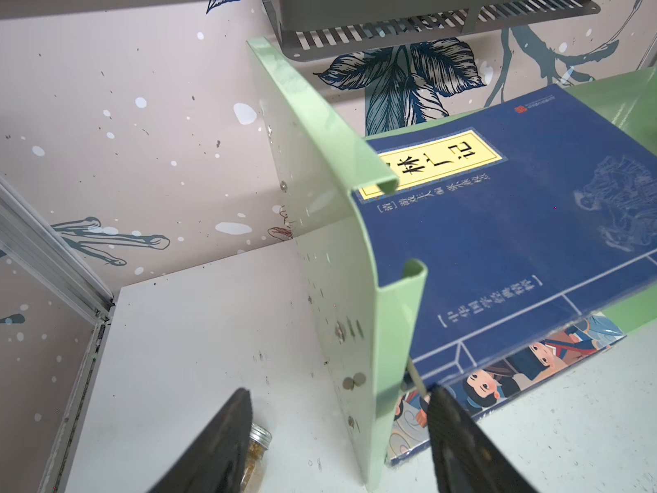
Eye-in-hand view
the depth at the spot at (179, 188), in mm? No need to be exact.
Around 471 mm.
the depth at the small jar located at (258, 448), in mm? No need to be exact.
Around 310 mm.
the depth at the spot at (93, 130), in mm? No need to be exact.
Around 386 mm.
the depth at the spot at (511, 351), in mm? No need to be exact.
Around 109 mm.
